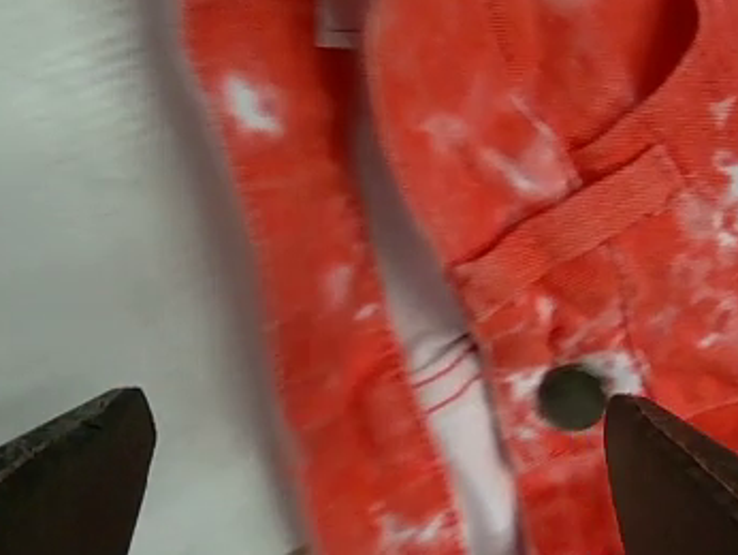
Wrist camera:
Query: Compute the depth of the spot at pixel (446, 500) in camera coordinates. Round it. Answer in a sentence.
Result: The spot at pixel (446, 500) has a depth from the camera of 21 cm.
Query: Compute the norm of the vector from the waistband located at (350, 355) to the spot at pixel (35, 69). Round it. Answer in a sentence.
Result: The estimated distance from the spot at pixel (35, 69) to the waistband located at (350, 355) is 9 cm.
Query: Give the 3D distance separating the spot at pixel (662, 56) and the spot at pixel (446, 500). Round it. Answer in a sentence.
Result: Measured in 3D, the distance from the spot at pixel (662, 56) to the spot at pixel (446, 500) is 12 cm.
